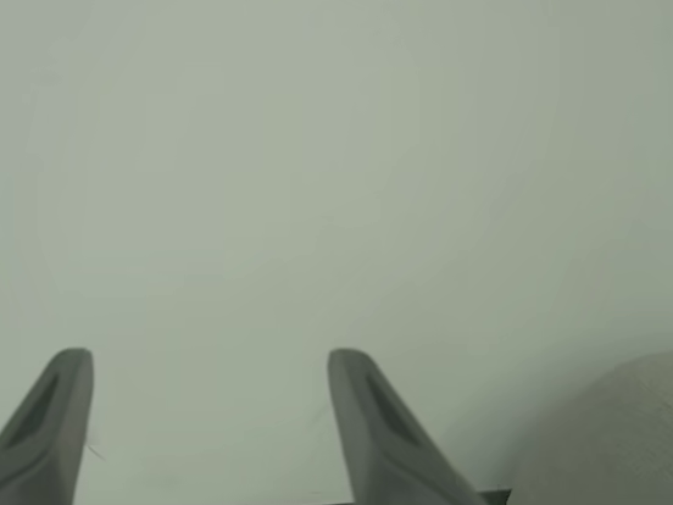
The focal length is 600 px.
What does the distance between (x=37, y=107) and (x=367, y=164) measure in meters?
0.27

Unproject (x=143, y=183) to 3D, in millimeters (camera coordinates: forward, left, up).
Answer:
(469, 154, 57)

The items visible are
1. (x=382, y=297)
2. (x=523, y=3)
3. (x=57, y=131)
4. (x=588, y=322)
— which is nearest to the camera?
(x=57, y=131)

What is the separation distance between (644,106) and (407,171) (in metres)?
0.23

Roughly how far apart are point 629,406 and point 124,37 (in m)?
0.52

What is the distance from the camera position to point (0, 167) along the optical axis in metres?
0.42

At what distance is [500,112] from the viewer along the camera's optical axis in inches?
21.93

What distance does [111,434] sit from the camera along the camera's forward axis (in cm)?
56.1

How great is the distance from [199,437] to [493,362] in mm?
330

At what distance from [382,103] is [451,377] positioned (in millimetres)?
323

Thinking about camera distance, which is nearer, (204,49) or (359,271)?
(204,49)

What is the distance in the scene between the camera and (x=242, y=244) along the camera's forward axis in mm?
524

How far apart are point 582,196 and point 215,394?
0.41 m

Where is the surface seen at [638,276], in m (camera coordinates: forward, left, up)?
(0.706, -0.320, -0.027)

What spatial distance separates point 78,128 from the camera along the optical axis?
433mm

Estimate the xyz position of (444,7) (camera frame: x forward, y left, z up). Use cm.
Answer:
(49.8, -8.3, 19.1)

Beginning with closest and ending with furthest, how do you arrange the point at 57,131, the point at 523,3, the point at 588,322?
the point at 57,131 < the point at 523,3 < the point at 588,322

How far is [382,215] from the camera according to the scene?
0.56 m

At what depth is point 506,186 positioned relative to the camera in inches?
23.38

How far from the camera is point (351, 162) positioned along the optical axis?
1.732 feet

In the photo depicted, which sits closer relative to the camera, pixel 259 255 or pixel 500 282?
pixel 259 255

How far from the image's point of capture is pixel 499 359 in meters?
0.70

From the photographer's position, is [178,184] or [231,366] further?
[231,366]
